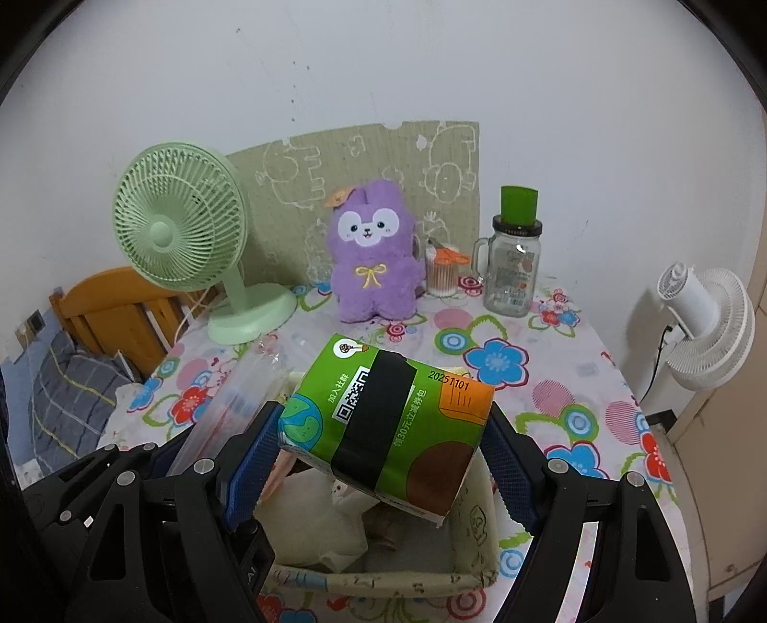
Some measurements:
Set the gripper width for the purple plush @ x=377, y=275: how wide is it?
Answer: Roughly 12.1 cm
What's the length of the vector from the purple plush @ x=377, y=275 to the green-lidded jar @ x=509, y=273?
Answer: Roughly 18.5 cm
